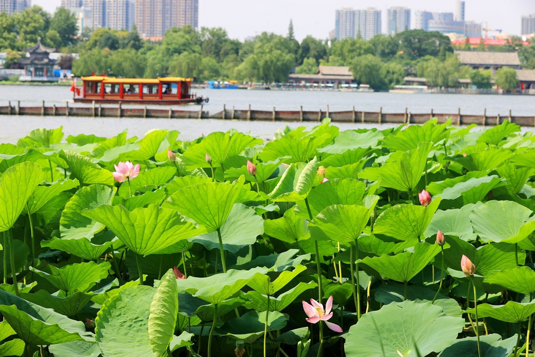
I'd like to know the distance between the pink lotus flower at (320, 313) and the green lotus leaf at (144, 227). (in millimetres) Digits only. 713
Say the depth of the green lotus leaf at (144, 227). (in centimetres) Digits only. 310.1
